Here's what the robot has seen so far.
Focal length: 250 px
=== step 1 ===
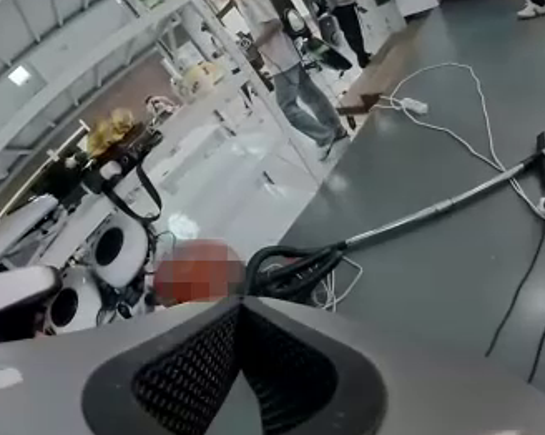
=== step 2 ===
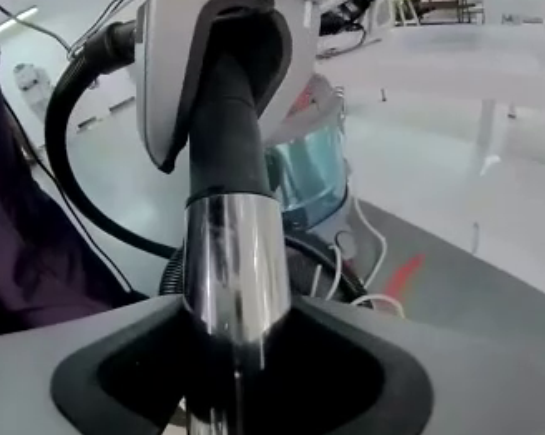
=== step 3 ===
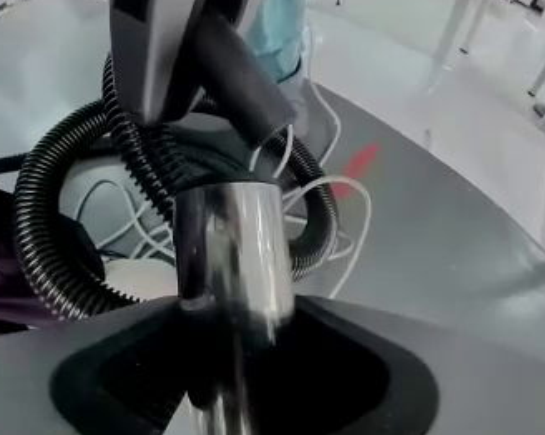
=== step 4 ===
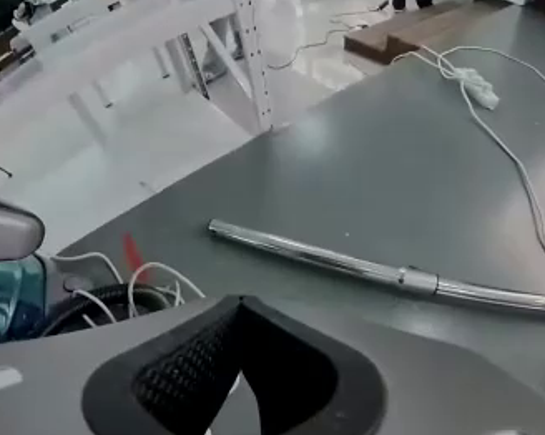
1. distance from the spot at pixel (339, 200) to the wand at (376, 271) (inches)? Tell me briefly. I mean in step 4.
approx 6.8 inches
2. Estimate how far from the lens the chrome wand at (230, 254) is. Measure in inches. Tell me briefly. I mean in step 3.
3.4 inches or so.
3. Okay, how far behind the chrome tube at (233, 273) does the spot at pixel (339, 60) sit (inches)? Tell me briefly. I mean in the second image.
18.0 inches behind.
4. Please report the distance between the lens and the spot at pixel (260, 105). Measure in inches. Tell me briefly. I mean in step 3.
Roughly 3.9 inches from the viewpoint.
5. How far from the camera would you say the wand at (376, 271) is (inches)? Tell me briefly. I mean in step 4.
Looks like 18.0 inches.
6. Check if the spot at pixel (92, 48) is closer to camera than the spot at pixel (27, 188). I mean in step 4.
yes
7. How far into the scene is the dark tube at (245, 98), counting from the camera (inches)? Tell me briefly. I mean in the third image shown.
Close to 3.9 inches.
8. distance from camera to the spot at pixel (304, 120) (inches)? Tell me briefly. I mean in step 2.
I'd estimate 15.6 inches.
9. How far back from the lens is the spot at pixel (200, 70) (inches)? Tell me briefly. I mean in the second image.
It's 3.8 inches away.
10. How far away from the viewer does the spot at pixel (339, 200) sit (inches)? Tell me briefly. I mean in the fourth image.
The spot at pixel (339, 200) sits about 21.7 inches away.
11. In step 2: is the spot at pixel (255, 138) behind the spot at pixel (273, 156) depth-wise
no
